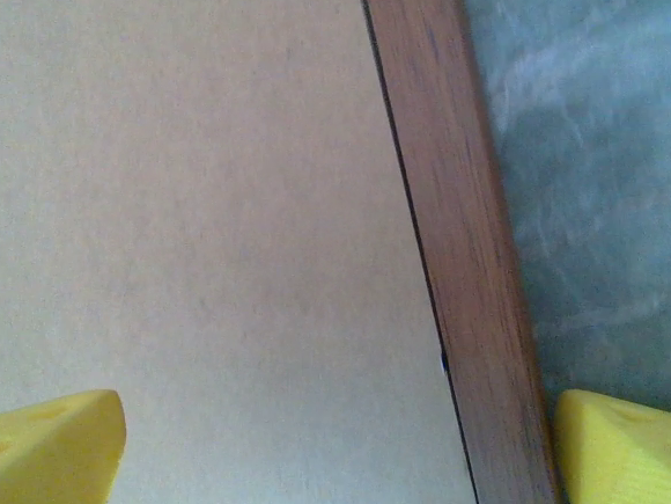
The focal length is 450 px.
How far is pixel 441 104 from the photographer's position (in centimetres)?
9.2

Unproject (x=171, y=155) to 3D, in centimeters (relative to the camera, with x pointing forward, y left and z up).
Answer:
(13.1, 4.8, 2.8)

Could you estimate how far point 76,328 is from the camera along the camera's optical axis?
165mm

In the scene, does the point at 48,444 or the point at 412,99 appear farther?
the point at 412,99

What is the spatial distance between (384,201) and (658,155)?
0.174ft

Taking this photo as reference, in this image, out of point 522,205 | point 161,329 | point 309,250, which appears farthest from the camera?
point 161,329

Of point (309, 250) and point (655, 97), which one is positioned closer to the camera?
point (655, 97)

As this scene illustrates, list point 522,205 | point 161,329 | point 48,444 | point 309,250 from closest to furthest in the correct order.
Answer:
point 48,444
point 522,205
point 309,250
point 161,329

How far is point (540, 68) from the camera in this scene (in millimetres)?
85

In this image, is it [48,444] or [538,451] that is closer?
[48,444]

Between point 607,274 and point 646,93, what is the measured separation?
34 mm

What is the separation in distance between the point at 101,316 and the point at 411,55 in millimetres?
134

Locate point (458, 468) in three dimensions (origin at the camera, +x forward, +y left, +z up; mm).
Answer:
(109, -30, -52)

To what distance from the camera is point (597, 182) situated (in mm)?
85

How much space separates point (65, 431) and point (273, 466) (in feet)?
0.24

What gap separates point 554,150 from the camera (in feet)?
0.29

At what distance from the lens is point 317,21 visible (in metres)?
0.10

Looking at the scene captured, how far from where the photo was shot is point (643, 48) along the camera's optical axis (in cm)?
7.8

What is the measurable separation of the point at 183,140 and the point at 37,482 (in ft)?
0.29

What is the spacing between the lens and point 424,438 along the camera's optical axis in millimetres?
111

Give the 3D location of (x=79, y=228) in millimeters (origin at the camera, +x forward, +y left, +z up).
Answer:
(155, 88, 8)

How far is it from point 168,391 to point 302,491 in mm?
54

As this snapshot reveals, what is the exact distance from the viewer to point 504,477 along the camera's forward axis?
3.97 inches
